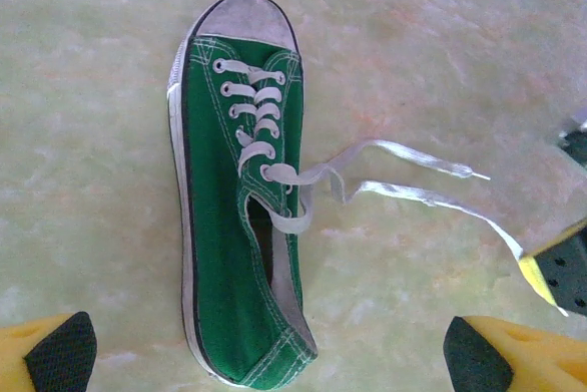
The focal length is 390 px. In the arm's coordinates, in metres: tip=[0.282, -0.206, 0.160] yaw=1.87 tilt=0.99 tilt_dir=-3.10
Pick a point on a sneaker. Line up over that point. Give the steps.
Sneaker: at (236, 96)
Where the gripper would land: (182, 339)
Error right in the picture ≈ 0.015 m
Error up in the picture ≈ 0.142 m
Picture right, in the arm's axes = (cos(yaw), sin(yaw)) = (cos(1.87), sin(1.87)) = (-0.295, 0.956)
Picture up, in the arm's axes = (-sin(yaw), cos(yaw)) = (-0.956, -0.295)
Move = error right × picture right + error up × picture up = 0.015 × (-0.295, 0.956) + 0.142 × (-0.956, -0.295) = (-0.140, -0.028) m
New position = tip + move = (0.282, -0.206) + (-0.140, -0.028) = (0.142, -0.234) m
Distance to move = √((-0.140)² + (-0.028)²) = 0.143 m
Lined up before moving (within 0.02 m)? 0.143 ≥ 0.02, so no
